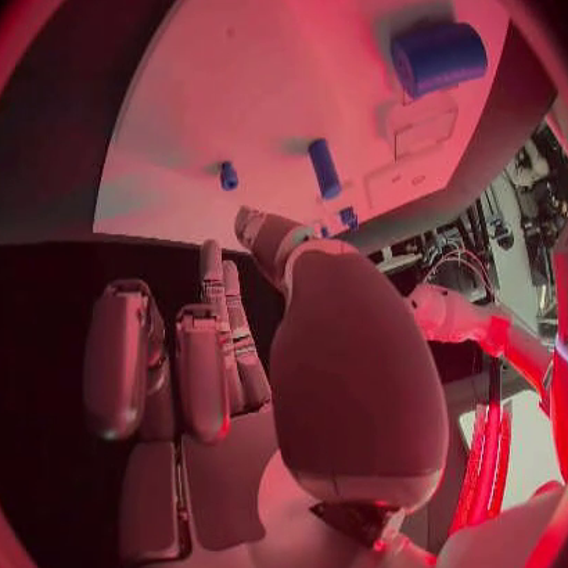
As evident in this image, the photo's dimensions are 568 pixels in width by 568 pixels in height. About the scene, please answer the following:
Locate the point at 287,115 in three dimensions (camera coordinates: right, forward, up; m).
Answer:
(0.003, 0.113, 0.096)

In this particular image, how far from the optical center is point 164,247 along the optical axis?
22.7 cm

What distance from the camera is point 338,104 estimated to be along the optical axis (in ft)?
0.371

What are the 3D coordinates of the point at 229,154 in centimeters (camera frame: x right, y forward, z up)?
(-4.1, 12.9, 8.1)

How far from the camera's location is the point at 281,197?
0.212 metres

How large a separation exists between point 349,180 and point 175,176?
0.190m

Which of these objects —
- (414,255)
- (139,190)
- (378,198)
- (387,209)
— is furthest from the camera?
(414,255)

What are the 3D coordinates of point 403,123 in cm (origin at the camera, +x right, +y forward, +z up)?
(10.0, 11.8, 10.8)

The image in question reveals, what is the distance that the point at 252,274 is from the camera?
1.275ft

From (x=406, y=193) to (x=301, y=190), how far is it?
0.652 ft

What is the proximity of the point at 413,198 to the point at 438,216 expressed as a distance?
293mm

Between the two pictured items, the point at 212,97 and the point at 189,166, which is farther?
the point at 189,166

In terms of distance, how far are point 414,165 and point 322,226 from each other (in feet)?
0.538

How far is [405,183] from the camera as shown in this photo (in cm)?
23.0

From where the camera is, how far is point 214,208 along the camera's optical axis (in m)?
0.189

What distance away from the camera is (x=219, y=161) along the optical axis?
13.1 centimetres

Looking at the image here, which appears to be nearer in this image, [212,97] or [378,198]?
[212,97]

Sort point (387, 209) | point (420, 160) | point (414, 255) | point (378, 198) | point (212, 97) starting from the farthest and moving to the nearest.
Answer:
point (414, 255)
point (387, 209)
point (378, 198)
point (420, 160)
point (212, 97)

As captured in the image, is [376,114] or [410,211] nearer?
[376,114]

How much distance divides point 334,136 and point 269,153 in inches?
2.29

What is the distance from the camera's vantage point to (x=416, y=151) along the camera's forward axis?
167 millimetres

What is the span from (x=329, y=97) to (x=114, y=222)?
8.22 inches

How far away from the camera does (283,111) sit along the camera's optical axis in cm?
10.9
